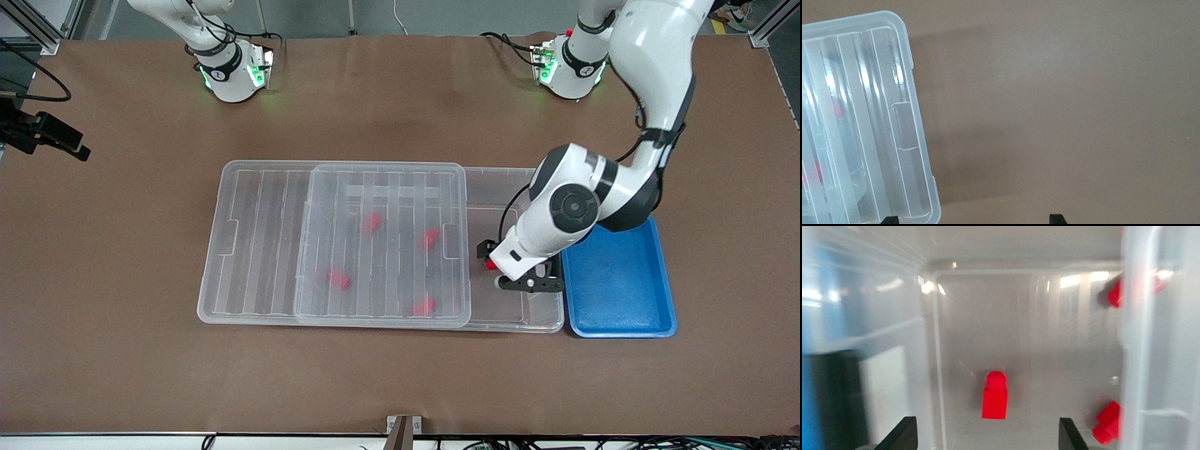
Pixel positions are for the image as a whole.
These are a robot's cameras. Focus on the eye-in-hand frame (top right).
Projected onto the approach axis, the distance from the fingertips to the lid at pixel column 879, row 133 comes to 13.7 inches.
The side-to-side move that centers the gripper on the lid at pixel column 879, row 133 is 8.3 inches left.
